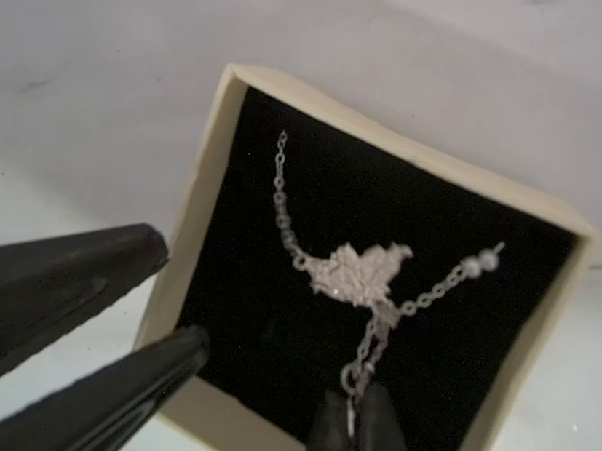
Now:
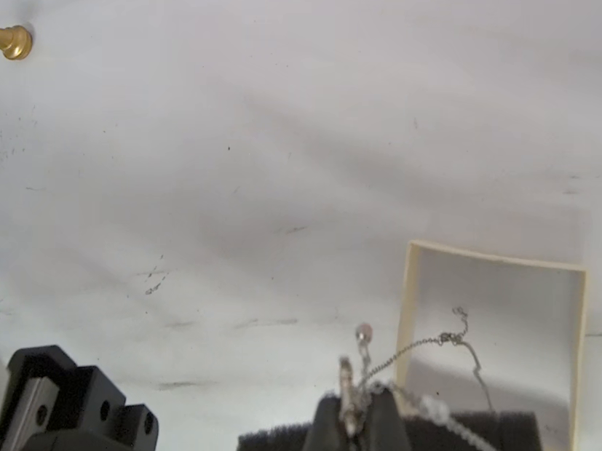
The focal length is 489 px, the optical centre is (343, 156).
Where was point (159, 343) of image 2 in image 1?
out of view
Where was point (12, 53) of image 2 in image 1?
out of view
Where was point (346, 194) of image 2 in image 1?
[118, 15]
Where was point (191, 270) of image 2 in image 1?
out of view
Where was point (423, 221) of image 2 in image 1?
[259, 65]
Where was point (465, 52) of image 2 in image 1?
out of view
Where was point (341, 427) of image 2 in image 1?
on the gripper
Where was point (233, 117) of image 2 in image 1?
out of view
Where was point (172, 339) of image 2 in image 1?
out of view
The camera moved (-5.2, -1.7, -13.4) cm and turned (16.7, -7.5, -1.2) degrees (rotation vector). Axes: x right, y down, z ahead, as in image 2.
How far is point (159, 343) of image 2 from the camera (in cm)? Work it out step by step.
In image 1: out of view, so can't triangulate
Depth by eye ≈ 33.2 cm
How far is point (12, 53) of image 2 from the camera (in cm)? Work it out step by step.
In image 1: out of view, so can't triangulate
Depth by eye ≈ 42.6 cm
